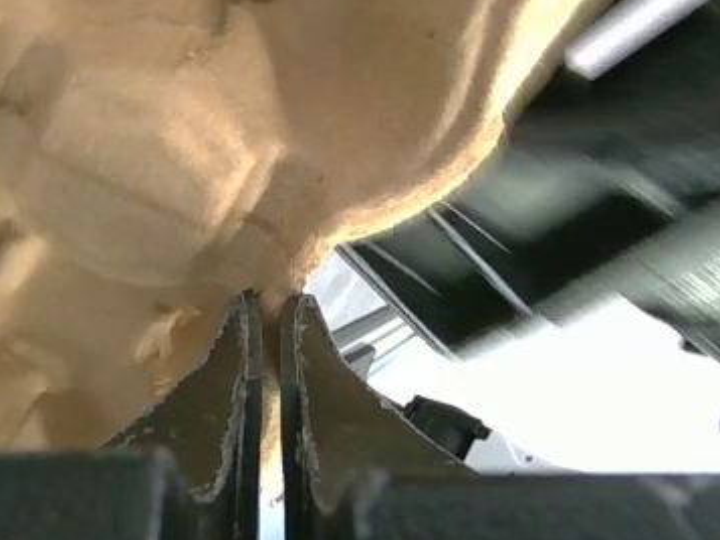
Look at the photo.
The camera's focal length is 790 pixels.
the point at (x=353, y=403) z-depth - 0.093 metres
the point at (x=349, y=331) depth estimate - 0.663 metres
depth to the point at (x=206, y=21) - 0.142 metres
